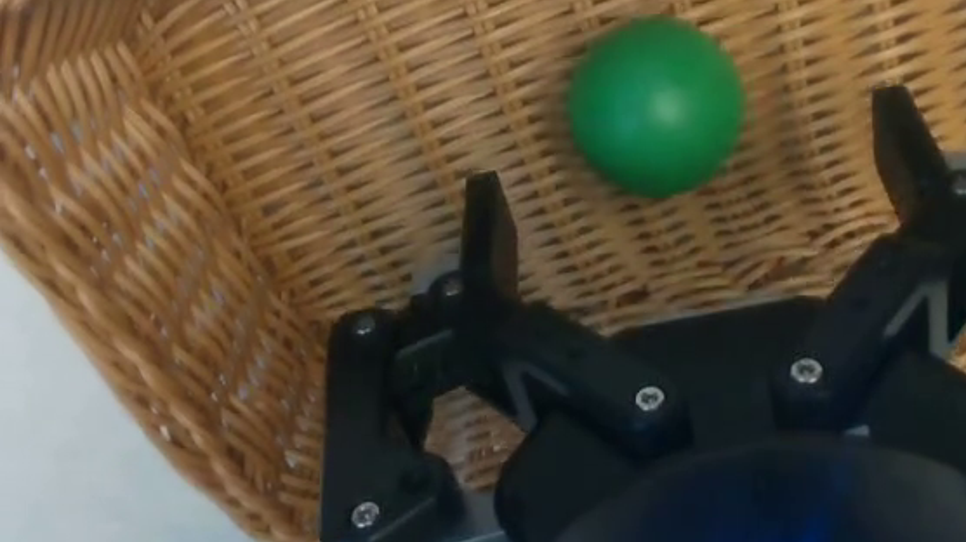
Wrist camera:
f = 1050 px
1. Wider than 1 in? I mean the ball.
(1) Yes (2) No
(1)
